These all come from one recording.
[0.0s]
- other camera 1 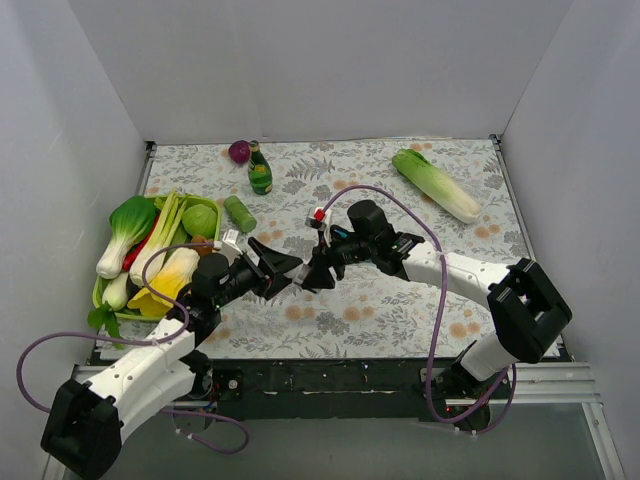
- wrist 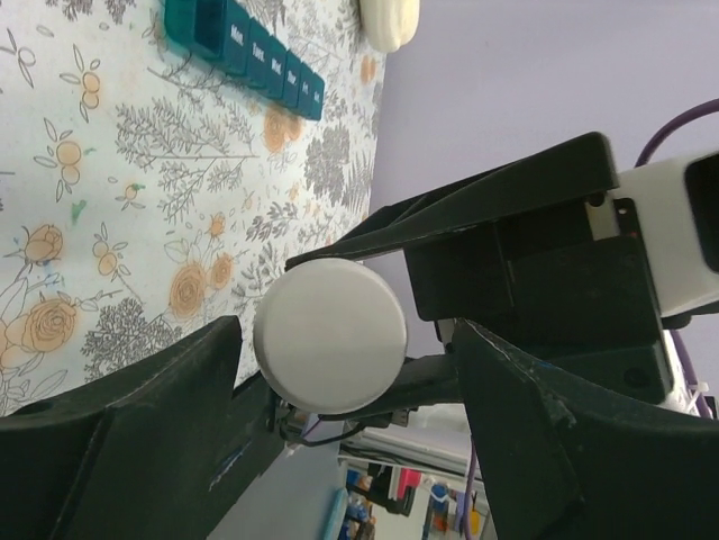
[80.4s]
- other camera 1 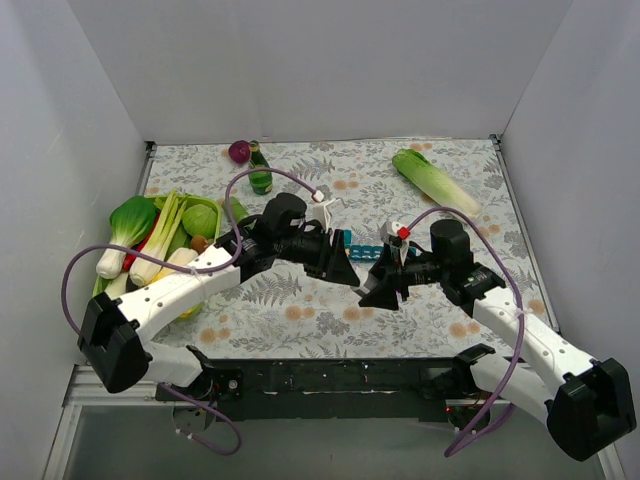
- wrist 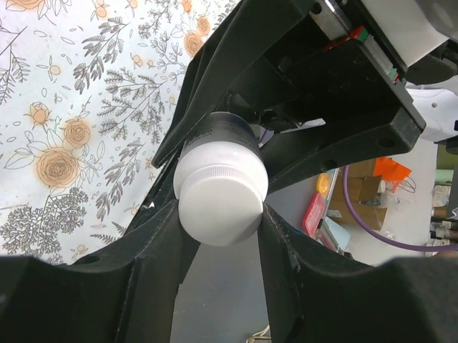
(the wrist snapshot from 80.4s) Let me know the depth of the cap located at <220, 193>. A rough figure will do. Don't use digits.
One hundred twenty-five millimetres

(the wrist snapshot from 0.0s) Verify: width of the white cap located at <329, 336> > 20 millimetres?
Yes

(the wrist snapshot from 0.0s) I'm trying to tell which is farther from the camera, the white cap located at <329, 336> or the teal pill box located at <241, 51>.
The teal pill box

